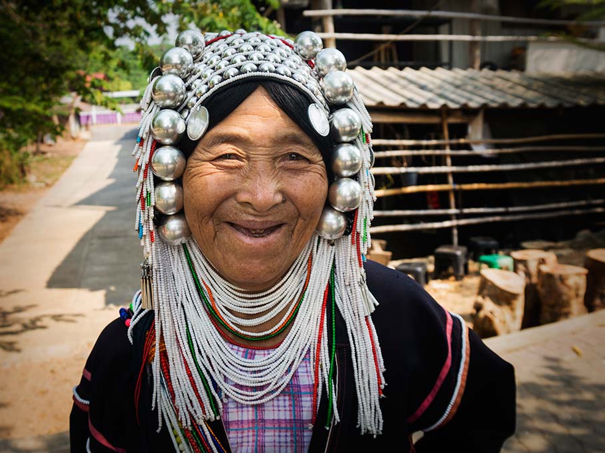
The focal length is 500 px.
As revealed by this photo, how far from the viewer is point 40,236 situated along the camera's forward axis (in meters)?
10.0

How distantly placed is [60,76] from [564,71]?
27.3 feet

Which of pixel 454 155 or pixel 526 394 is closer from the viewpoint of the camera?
pixel 526 394

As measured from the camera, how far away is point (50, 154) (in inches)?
821

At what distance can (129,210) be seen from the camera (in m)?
12.1

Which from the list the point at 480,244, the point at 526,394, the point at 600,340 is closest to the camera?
the point at 526,394

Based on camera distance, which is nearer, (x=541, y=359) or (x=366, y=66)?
(x=541, y=359)

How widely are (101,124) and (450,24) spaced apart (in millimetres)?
30725

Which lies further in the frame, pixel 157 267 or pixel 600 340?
pixel 600 340

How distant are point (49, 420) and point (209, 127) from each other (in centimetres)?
359

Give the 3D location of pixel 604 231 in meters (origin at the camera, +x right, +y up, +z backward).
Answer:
(5.40, -0.08, -8.90)

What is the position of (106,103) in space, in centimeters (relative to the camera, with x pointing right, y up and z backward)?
(-272, 170, -685)

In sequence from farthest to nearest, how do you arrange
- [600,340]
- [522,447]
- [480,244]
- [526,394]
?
1. [480,244]
2. [600,340]
3. [526,394]
4. [522,447]

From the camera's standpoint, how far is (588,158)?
8717 mm

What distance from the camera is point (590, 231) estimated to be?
915 centimetres

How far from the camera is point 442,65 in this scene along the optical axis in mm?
9027

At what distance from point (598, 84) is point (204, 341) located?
355 inches

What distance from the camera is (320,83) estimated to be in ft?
4.84

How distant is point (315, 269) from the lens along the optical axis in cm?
154

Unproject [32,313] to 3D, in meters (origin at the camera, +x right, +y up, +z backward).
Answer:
(-3.37, -1.09, -6.16)

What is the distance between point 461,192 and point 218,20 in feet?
17.2

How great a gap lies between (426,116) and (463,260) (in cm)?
216

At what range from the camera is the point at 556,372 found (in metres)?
4.05
